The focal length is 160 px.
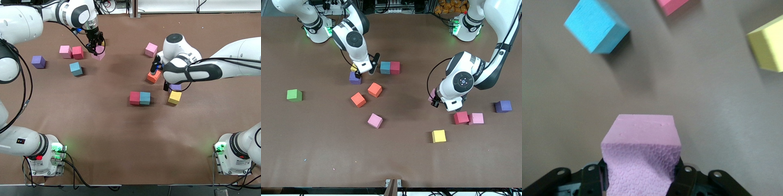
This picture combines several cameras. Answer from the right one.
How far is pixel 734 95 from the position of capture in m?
0.274

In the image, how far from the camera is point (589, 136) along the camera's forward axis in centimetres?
36.0

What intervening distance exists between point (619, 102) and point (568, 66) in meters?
0.129

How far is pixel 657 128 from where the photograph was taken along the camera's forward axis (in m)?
0.142

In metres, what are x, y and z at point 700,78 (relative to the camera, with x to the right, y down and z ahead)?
(0.081, -0.037, 0.278)

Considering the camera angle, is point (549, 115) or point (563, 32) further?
point (549, 115)

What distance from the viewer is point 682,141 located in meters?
0.318

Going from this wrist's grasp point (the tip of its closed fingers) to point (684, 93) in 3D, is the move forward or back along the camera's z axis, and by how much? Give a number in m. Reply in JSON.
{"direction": "forward", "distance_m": 0.126}

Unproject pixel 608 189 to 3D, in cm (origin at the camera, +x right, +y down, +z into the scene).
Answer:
(-3.7, 7.2, 12.6)

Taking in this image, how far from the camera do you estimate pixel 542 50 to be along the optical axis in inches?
12.71

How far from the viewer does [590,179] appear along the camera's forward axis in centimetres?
10.0

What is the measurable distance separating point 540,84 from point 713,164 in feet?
1.346

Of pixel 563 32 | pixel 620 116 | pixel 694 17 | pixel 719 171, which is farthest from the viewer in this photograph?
pixel 563 32

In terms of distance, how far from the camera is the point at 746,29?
0.244 meters

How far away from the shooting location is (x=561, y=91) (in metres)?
0.342

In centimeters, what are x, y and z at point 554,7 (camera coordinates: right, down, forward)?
(-18.5, -17.2, 29.4)

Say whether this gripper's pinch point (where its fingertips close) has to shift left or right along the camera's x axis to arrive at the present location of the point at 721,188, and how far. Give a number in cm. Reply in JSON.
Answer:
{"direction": "right", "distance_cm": 5.1}

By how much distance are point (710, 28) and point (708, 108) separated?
13.6 centimetres

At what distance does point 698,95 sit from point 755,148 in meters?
0.147

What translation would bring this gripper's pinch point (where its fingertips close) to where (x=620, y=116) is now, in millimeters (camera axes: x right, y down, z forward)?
(-25, -44, 3)

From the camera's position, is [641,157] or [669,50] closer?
[641,157]

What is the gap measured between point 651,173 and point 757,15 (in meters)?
0.269

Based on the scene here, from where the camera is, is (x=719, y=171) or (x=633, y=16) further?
(x=633, y=16)

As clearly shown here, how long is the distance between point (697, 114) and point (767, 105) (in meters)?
0.117

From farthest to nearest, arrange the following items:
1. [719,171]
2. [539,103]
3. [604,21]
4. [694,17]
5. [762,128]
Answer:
[539,103], [762,128], [694,17], [604,21], [719,171]

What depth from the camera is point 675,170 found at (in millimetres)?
123

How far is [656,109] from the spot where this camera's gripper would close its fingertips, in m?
0.153
